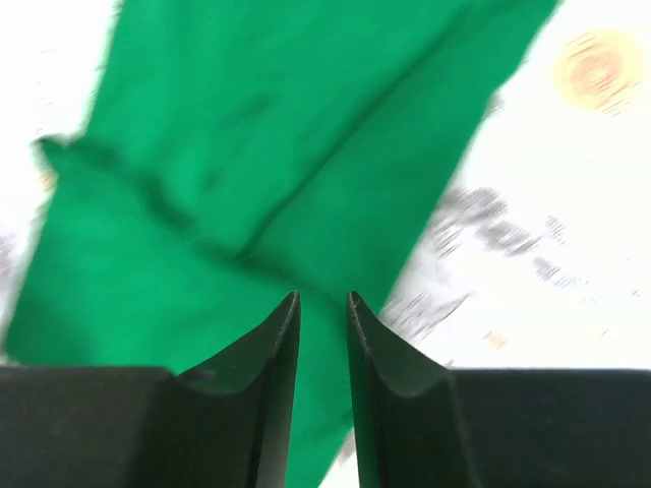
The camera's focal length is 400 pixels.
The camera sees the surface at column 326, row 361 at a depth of 223 mm.
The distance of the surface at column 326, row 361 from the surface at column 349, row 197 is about 91 mm.
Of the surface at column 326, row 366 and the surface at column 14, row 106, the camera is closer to the surface at column 326, row 366.
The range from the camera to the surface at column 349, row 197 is 207 mm.
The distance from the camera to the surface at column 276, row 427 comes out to 90 mm.
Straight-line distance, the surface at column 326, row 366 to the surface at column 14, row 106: 279 mm.
